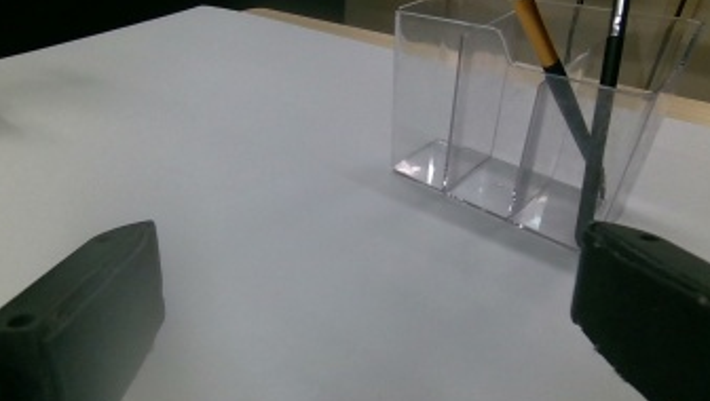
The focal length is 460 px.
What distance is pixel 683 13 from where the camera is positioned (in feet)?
4.009

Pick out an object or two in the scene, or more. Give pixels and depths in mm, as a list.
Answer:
- tan-tipped brush (544,47): 197 mm

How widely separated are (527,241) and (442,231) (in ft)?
0.141

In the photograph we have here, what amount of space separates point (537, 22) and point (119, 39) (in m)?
0.543

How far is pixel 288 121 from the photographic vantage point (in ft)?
1.196

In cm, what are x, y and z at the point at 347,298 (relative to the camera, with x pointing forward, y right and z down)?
(21.1, -0.4, 4.5)

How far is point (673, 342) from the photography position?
72 millimetres

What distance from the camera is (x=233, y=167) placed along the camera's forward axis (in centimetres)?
30.8

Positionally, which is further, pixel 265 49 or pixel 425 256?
pixel 265 49

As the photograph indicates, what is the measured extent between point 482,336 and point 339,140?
0.187m

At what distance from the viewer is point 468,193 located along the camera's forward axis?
264 millimetres

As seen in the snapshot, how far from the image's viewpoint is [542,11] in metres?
0.249

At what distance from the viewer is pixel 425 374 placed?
0.179 m

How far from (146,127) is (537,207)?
29.3cm

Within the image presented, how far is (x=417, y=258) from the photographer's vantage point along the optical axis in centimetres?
23.3

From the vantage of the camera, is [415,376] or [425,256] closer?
[415,376]

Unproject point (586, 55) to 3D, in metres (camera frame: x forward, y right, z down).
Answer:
(0.240, 0.117, -0.073)

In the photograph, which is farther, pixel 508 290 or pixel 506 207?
pixel 506 207
